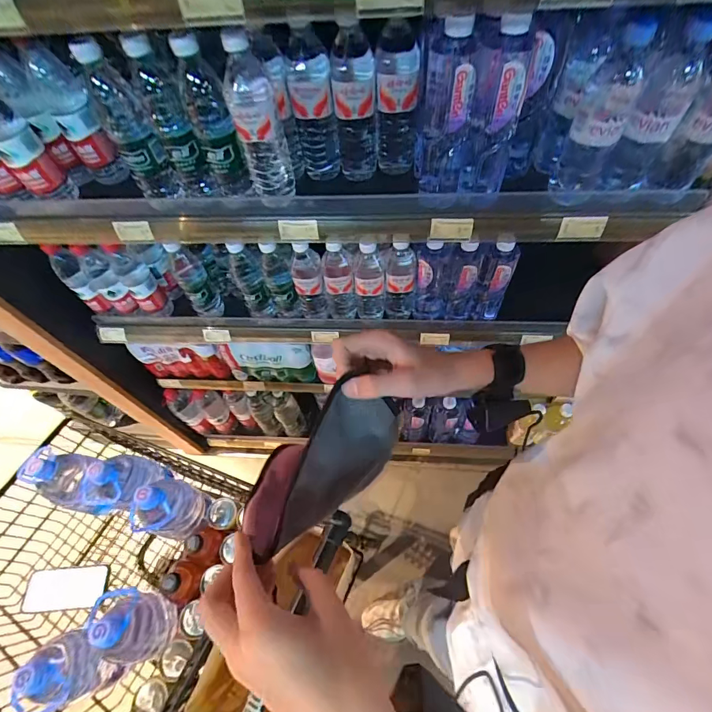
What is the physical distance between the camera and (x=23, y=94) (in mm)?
590

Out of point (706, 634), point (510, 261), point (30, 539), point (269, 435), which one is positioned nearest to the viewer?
point (706, 634)

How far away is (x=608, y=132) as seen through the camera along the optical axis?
0.495 metres

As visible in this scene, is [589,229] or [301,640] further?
[589,229]

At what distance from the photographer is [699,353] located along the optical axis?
232 millimetres

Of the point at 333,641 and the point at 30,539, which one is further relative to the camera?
the point at 30,539

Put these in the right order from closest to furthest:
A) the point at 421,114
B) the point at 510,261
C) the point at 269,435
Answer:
1. the point at 421,114
2. the point at 510,261
3. the point at 269,435

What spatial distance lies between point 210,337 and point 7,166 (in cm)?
46.6

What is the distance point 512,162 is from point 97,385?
1.152 meters

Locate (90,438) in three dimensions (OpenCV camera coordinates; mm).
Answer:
(-587, 183, 852)

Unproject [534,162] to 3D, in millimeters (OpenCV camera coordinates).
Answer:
(298, -324, 644)

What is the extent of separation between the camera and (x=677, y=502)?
0.208 m

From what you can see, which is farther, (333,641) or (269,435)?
(269,435)

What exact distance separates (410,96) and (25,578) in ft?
3.794

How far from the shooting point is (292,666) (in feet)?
0.736

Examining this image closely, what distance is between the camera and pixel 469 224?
0.605 m

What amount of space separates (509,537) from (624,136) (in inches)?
20.41

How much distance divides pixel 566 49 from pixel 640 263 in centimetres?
37.1

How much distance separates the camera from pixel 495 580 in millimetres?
350

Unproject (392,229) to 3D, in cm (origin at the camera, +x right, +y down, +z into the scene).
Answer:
(5.9, -20.6, 62.7)

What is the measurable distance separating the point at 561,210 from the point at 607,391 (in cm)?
35.8

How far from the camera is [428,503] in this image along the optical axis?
4.822 feet

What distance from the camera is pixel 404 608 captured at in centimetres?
118.7
